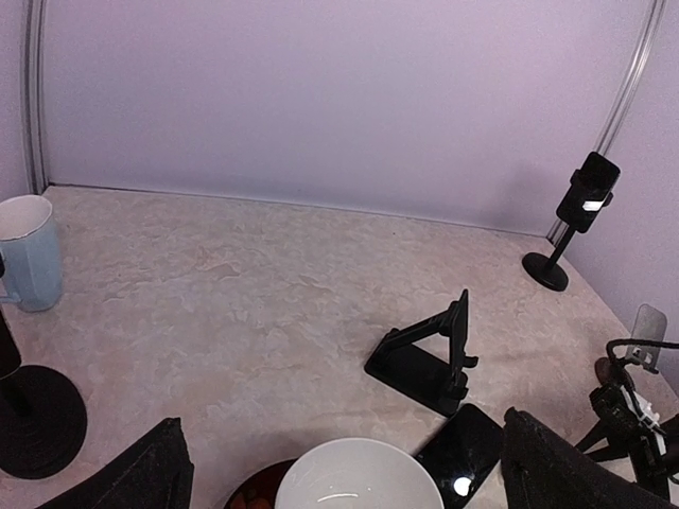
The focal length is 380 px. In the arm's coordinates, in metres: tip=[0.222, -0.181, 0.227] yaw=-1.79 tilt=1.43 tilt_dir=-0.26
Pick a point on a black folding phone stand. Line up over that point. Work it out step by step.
Black folding phone stand: at (435, 382)
Where the gripper would land: below the image
Error right in the image ≈ 0.174 m
Error up in the image ≈ 0.200 m
Image right, in the arm's axes = (cos(yaw), sin(yaw)) = (cos(-1.79), sin(-1.79)) = (-0.217, -0.976)
Image up, in the arm's axes = (-sin(yaw), cos(yaw)) = (0.976, -0.217)
Move = error right * image right + error up * image up = 0.174 * (-0.217, -0.976) + 0.200 * (0.976, -0.217) = (0.157, -0.213) m
Goal = tip + move = (0.222, -0.181) + (0.157, -0.213) = (0.379, -0.394) m
Distance to move = sqrt(0.157^2 + (-0.213)^2) = 0.265 m
Lined up already (within 0.02 m)? 0.265 >= 0.02, so no
